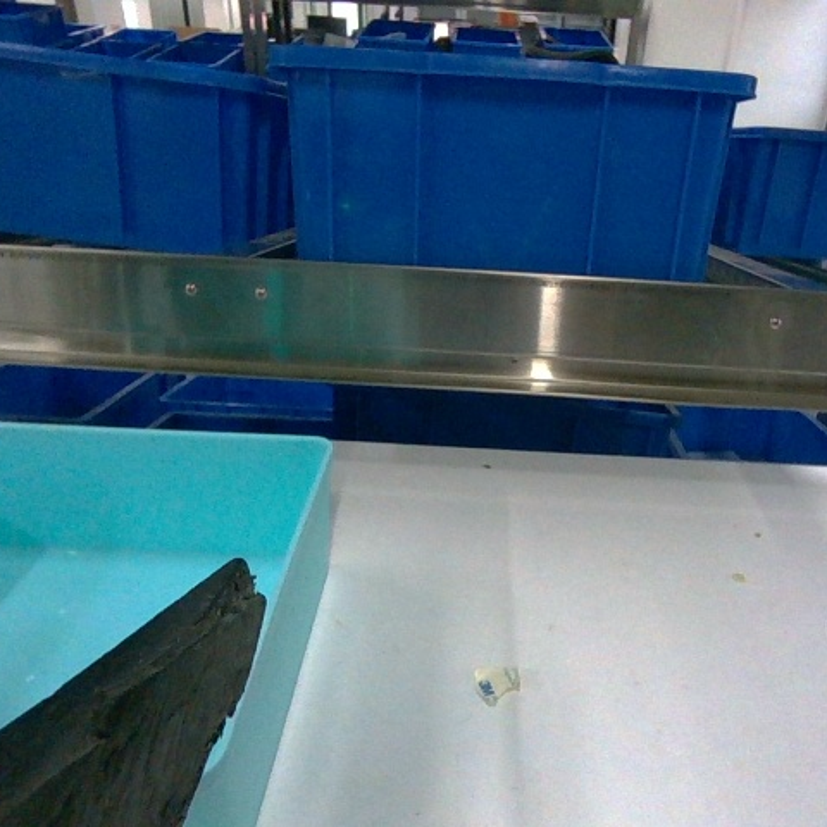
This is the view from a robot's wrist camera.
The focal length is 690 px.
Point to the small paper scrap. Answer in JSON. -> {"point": [498, 686]}
